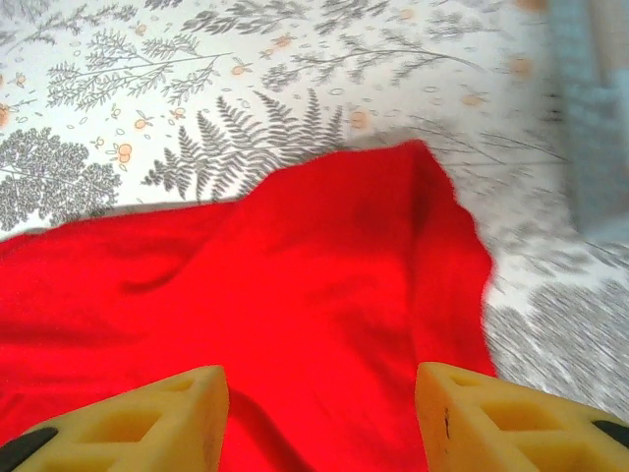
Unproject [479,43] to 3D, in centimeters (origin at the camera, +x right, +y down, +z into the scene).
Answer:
(11.7, -13.9, 27.5)

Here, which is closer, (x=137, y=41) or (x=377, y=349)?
(x=377, y=349)

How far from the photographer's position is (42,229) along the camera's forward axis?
0.958 feet

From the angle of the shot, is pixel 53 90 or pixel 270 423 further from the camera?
pixel 53 90

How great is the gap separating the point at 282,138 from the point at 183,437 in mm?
239

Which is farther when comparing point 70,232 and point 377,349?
point 70,232

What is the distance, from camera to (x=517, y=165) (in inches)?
9.70

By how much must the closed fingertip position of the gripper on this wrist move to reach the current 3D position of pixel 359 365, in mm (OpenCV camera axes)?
(22, 37, 122)

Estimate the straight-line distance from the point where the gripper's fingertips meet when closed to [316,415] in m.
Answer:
0.13

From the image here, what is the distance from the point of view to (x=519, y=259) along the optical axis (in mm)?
231

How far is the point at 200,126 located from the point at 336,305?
174 mm

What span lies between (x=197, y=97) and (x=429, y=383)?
286mm

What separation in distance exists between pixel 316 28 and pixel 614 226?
24.6 cm

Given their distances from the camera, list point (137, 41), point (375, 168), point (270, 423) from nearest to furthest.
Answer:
point (270, 423) → point (375, 168) → point (137, 41)

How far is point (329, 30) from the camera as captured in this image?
11.77 inches

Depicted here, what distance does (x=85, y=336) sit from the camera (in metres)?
0.25

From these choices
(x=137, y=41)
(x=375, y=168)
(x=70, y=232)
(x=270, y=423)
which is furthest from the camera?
(x=137, y=41)

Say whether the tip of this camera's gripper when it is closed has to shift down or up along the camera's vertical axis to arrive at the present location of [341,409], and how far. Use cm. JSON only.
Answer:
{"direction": "down", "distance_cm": 5.9}

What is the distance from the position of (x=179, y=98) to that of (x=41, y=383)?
0.727ft

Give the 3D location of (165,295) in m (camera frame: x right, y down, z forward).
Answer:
(-0.096, 0.038, 0.241)

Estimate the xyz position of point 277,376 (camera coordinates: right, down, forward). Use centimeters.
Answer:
(-2.3, 8.1, 22.0)

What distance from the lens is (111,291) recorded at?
0.25m

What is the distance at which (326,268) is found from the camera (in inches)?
9.08

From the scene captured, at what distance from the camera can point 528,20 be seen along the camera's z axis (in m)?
0.27

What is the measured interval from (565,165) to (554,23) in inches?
3.99

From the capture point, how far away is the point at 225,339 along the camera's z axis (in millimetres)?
231

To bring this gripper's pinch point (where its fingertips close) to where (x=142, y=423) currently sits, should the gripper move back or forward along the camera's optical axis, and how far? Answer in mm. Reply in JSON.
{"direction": "back", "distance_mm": 21}
